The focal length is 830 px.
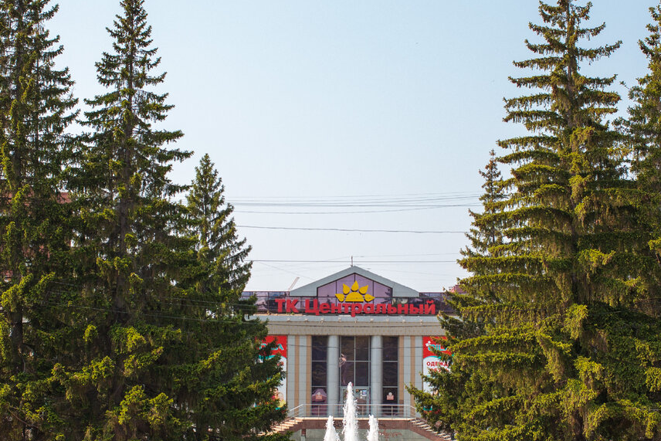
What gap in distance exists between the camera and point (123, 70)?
78.7 feet

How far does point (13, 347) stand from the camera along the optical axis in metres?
21.6

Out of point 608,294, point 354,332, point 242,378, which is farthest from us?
point 354,332

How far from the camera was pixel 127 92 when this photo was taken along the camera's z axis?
2349 centimetres

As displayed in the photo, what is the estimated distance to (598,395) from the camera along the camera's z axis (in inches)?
817

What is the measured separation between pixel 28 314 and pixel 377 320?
42.6 meters

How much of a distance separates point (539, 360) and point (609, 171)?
5.52 m

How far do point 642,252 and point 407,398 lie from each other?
1612 inches

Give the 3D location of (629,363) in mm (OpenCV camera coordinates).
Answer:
(7506, 3584, 20513)

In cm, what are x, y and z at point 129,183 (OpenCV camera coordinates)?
(-565, -104, 2336)

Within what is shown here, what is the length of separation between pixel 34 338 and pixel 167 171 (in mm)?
5908

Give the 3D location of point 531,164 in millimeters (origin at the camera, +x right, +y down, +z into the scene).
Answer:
(5371, -1502, 22001)

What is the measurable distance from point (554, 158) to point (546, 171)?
53 cm

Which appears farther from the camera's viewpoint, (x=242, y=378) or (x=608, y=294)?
(x=242, y=378)

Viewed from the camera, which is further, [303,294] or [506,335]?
[303,294]

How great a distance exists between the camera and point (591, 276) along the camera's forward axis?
21.0 m

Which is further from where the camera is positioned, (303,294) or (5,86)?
(303,294)

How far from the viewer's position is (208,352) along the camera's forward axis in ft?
77.7

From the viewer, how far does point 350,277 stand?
214ft

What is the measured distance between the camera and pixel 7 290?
69.8ft

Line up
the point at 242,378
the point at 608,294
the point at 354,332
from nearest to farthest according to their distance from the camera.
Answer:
the point at 608,294, the point at 242,378, the point at 354,332

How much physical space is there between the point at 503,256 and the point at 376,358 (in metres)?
41.7

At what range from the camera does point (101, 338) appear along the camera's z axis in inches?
895
